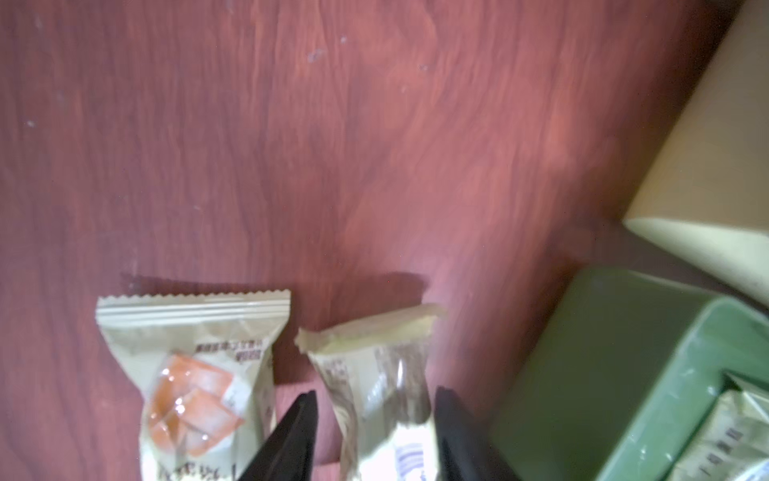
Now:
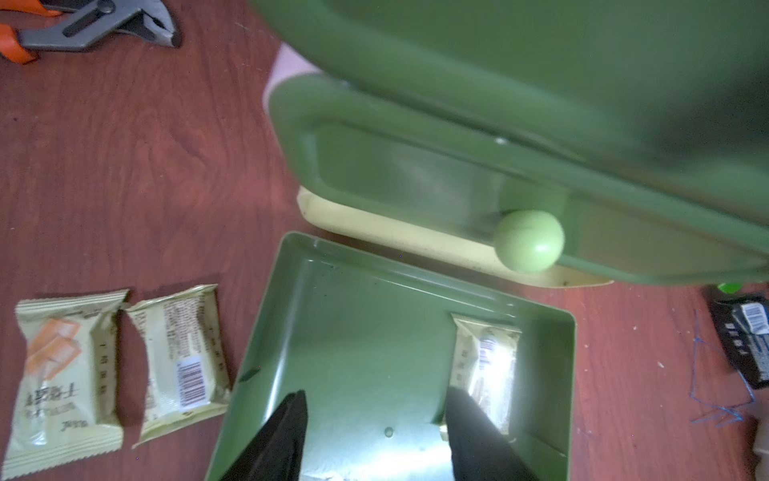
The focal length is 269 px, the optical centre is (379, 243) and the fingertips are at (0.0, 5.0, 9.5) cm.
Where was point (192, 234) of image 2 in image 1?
[397, 194]
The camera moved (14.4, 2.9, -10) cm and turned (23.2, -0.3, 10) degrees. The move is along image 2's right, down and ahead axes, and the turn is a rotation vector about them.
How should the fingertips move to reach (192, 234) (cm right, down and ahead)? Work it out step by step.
Same point in image 1: (397, 194)
Lens distortion: small
With the camera's turn undone = (397, 194) rotated by (-23.2, 0.3, -10) degrees = (399, 301)
Disparity in x = 399 - 192 = 207 px
Pixels from centre = 399 - 379 = 20 px
Depth = (focal length × move right - pixels from centre × move ahead) / disparity = (269 × 14.4 - 20 × (-10)) / 207 = (3873.6 - (-200)) / 207 = 4073.6 / 207 = 19.7 cm
Right of the camera = (x - centre x) × depth / focal length = (192 - 379) × 19.7 / 269 = -13.7 cm
Down from the camera = (y - centre y) × depth / focal length = (234 - 243) × 19.7 / 269 = -0.7 cm
From the fingertips = (right, down, depth) - fingertips = (-13.7, -0.7, 19.7) - (0.0, 5.0, 9.5) = (-13.7, -5.7, 10.2) cm
Between the fingers? no
